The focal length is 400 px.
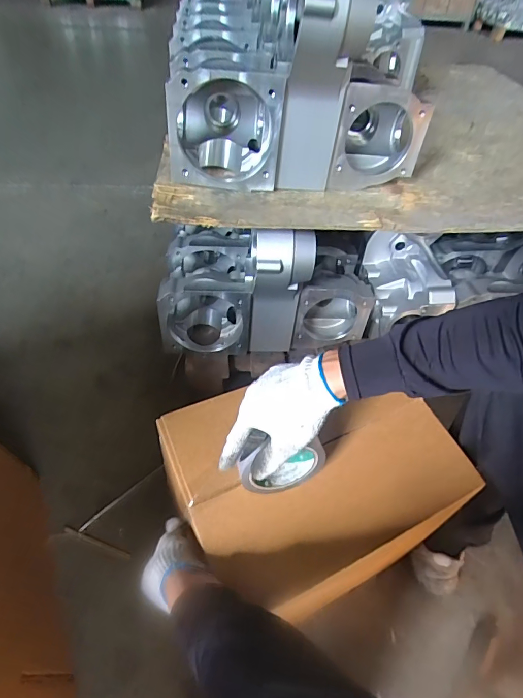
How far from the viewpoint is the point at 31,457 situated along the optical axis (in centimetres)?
87.9

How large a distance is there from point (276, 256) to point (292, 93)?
0.275 meters

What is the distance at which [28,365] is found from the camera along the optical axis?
3.366 feet

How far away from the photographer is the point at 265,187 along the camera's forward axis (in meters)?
0.763

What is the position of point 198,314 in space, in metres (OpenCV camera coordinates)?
(-0.152, -0.082, 0.973)

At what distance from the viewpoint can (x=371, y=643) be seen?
2.249 ft

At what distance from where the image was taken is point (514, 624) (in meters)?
0.703

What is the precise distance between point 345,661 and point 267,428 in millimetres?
506

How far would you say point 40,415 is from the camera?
0.945 m

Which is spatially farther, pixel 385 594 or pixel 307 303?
pixel 307 303

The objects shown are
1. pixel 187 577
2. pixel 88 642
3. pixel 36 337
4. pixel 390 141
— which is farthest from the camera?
pixel 36 337

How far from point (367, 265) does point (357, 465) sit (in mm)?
583

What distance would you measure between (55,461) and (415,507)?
0.742m

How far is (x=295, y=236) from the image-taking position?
0.714m

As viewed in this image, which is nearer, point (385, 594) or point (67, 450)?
point (385, 594)

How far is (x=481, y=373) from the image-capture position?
372mm

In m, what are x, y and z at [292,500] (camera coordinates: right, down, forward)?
(0.040, 0.195, 0.519)

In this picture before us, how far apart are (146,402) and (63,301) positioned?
48.4cm

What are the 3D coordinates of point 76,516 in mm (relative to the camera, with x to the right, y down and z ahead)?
(-371, 337, 813)

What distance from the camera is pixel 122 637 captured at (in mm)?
700

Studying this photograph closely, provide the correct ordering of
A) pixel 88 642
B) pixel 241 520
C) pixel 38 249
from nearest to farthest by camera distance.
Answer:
pixel 241 520
pixel 88 642
pixel 38 249

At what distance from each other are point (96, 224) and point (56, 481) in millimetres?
1046

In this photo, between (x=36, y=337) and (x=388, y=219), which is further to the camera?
(x=36, y=337)
